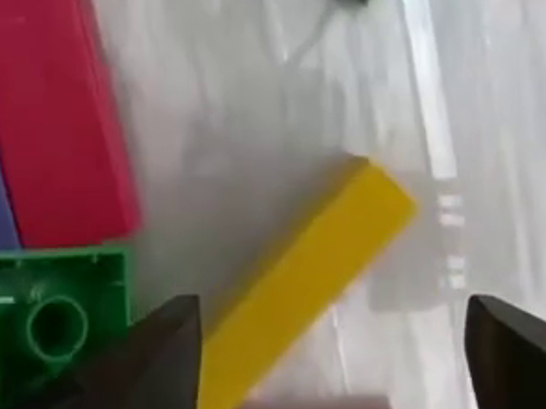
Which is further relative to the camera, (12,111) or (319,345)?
(319,345)

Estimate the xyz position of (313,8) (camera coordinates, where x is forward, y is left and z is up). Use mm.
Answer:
(144, -10, 46)

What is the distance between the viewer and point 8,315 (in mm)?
115

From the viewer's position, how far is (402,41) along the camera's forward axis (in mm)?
145

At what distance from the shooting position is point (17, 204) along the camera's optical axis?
0.134 m

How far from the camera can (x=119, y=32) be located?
0.145 meters

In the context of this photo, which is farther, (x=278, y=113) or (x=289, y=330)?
(x=278, y=113)

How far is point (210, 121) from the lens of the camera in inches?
5.80

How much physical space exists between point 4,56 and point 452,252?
0.113 metres

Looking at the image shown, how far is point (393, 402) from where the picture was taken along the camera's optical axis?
154mm

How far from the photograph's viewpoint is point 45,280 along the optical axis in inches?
4.67

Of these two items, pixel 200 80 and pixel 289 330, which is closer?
pixel 289 330

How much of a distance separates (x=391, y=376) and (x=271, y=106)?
0.246ft

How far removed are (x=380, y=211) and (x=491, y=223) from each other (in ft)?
0.135

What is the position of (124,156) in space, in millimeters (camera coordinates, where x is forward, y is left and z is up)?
(141, 34, 11)

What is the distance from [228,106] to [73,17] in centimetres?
4.0

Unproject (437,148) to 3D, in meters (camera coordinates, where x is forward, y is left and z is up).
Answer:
(0.147, -0.040, 0.013)

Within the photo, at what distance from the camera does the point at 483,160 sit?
0.484 ft

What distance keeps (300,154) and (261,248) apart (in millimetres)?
25

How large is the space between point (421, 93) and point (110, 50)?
7.6 centimetres

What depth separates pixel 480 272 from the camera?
0.150 m
